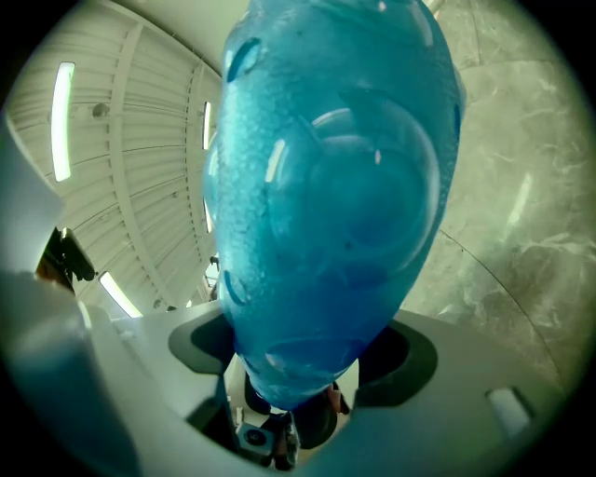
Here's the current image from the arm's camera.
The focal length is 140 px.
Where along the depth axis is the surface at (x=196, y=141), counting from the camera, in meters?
It's roughly 2.74 m from the lens.
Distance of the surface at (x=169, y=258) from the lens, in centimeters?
270 cm or so.
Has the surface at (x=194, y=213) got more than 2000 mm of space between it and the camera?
Yes
